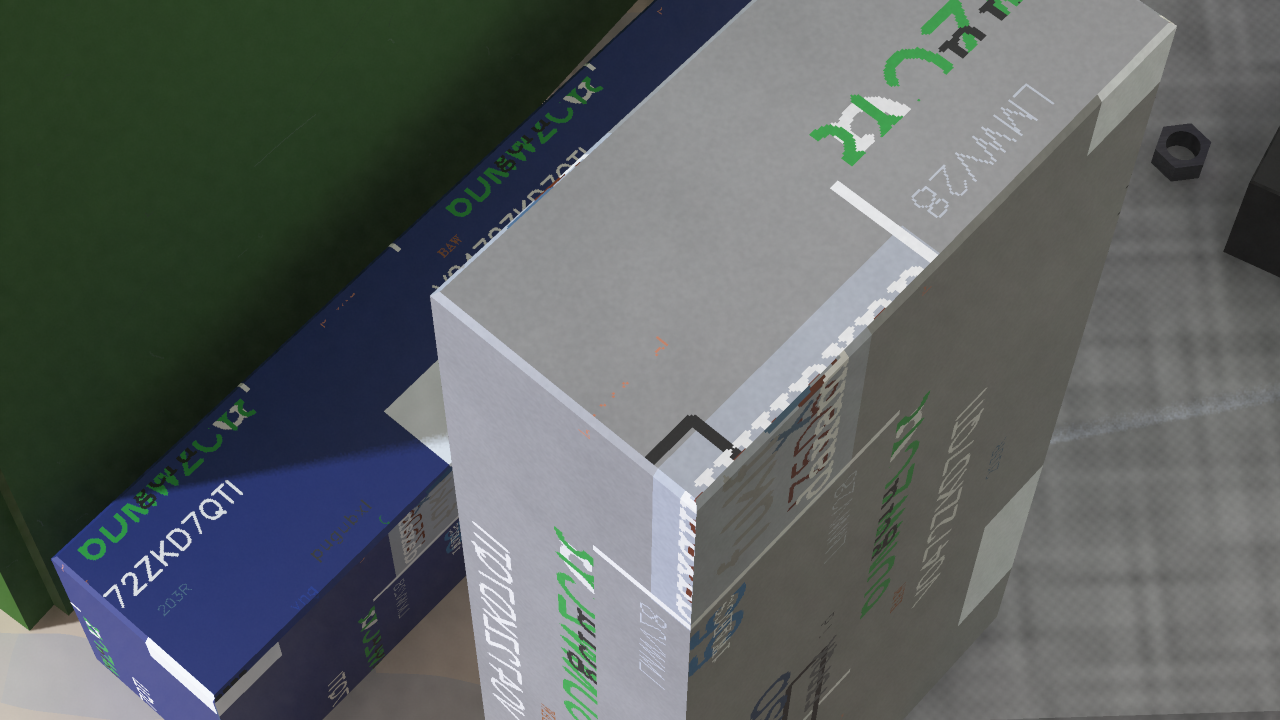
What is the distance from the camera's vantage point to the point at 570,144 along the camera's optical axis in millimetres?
466

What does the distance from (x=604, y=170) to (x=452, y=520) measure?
157 millimetres

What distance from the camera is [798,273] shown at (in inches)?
11.73

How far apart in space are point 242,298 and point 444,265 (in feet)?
0.117

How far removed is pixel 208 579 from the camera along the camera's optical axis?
42.6cm

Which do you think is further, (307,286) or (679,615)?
(307,286)

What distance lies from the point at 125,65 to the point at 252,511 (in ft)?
0.273

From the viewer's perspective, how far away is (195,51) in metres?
0.398

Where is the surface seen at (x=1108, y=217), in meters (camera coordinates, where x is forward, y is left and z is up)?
(0.348, -0.061, 0.019)

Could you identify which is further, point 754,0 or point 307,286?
point 307,286

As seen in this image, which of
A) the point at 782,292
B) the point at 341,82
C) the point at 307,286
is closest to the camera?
the point at 782,292

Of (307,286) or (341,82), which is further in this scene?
(307,286)

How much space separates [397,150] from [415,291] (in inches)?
1.47

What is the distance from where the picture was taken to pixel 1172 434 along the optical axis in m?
0.490

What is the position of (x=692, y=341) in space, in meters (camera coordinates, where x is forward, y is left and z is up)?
(0.294, -0.006, 0.002)

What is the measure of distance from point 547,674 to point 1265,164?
0.628 feet

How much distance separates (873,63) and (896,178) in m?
0.016

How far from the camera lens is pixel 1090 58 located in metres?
0.312

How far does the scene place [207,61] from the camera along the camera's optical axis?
0.403 meters

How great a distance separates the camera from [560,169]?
464 mm

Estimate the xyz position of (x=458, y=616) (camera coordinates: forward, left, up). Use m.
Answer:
(0.470, 0.032, -0.045)

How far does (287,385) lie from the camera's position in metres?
0.443

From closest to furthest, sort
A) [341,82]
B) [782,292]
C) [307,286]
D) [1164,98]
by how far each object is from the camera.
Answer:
[782,292]
[341,82]
[307,286]
[1164,98]
